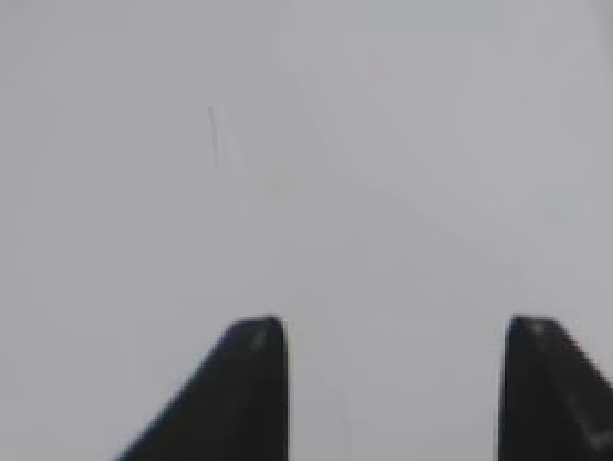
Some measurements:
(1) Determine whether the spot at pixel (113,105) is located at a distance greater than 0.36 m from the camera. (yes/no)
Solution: yes
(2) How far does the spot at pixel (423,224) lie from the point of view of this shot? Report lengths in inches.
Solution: roughly 17.4 in
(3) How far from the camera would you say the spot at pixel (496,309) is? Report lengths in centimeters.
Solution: roughly 41.6 cm
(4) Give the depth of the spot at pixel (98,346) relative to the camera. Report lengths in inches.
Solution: roughly 16.3 in
